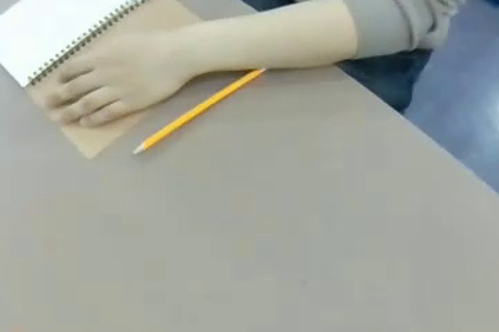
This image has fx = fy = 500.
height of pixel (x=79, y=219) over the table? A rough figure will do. Approximately 0 mm
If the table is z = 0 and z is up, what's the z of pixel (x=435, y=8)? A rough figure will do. Approximately 63 mm
